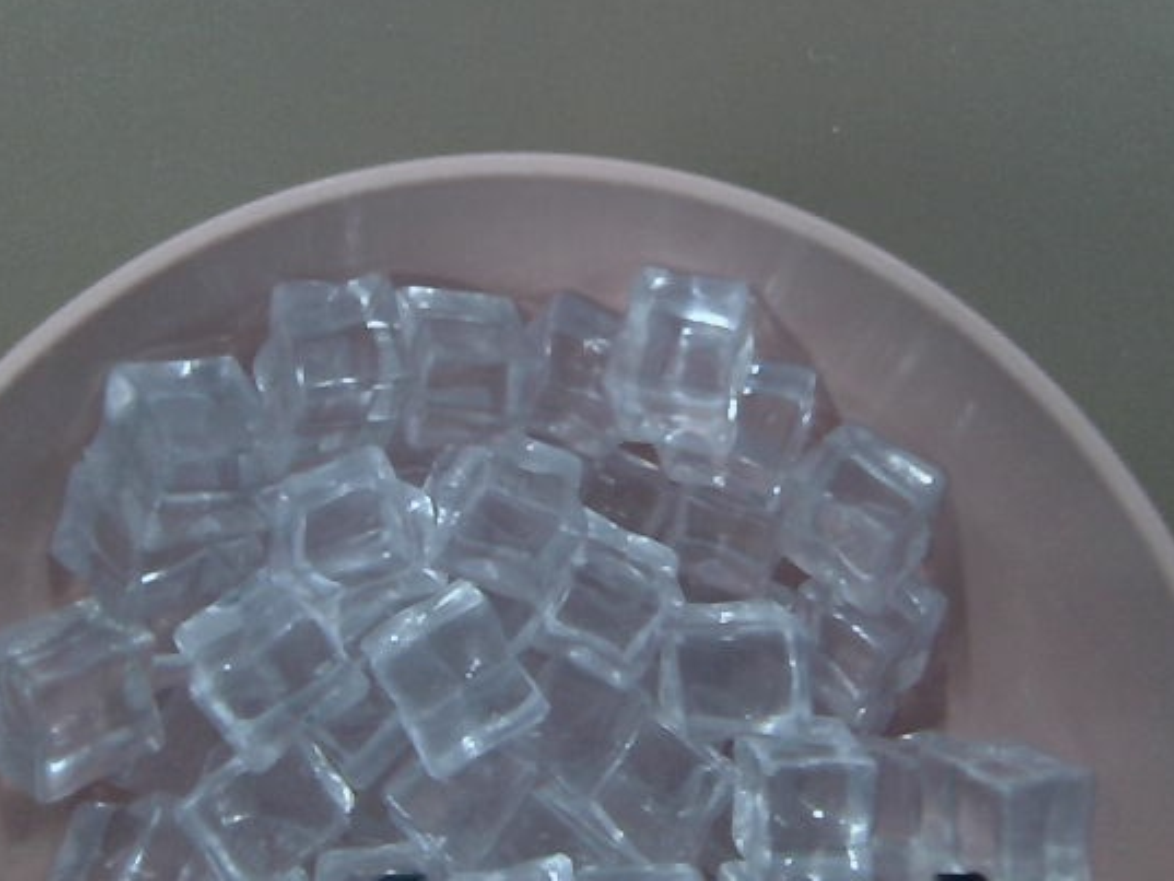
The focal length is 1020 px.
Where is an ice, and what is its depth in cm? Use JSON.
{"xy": [64, 674], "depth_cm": 16.2}
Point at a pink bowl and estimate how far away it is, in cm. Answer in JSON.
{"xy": [1083, 652], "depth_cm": 16.0}
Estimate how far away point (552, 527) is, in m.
0.18
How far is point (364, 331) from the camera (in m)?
0.17
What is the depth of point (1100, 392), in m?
0.24
